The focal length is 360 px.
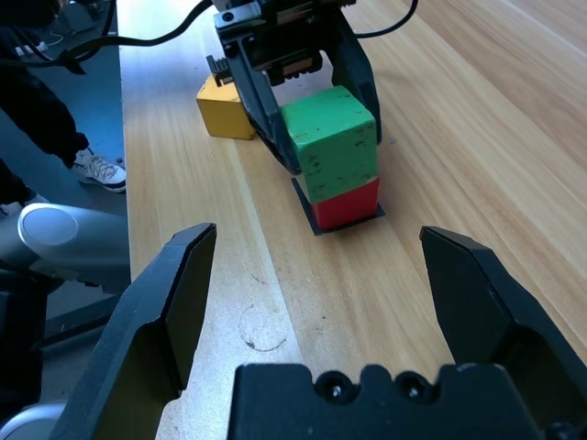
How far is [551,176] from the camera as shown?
239 mm

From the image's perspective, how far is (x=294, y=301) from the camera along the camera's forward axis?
0.218 metres

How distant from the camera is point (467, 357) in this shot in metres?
0.096

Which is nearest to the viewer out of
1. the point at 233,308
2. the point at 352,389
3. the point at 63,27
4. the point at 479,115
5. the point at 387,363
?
the point at 352,389

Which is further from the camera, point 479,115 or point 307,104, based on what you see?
point 479,115

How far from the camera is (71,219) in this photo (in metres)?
0.419

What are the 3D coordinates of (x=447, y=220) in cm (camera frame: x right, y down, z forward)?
(10.2, 0.1, 23.2)

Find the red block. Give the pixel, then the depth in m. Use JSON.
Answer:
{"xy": [347, 201], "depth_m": 0.223}

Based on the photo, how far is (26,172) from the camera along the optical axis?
149.0cm

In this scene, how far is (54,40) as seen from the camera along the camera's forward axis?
203.1 centimetres

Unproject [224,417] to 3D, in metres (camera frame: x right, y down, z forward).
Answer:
(-0.033, 0.103, 0.187)

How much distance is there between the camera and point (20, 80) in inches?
44.38

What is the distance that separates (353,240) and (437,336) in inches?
2.96

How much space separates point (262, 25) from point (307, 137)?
0.246 ft

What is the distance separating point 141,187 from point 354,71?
7.41 inches

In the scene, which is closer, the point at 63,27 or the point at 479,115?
the point at 479,115

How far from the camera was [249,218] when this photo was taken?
258 millimetres

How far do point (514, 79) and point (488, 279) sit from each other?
0.927ft
